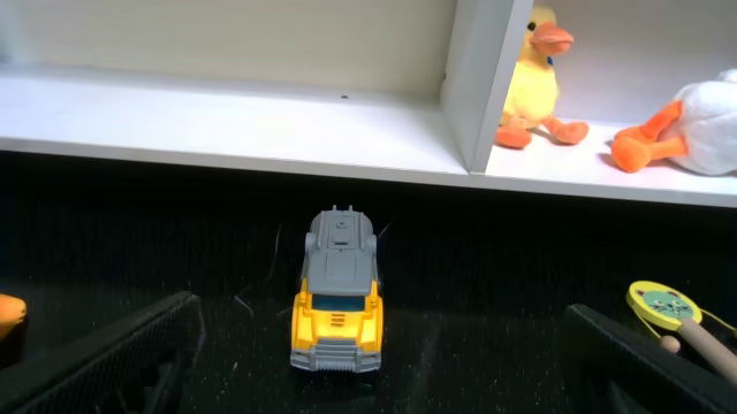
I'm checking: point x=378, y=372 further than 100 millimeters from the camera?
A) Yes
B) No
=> A)
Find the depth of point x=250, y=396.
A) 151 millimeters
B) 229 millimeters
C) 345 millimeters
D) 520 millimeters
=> B)
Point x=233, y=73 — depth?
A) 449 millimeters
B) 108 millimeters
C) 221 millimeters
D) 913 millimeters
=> A)
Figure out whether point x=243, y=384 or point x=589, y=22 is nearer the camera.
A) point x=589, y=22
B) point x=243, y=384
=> B)
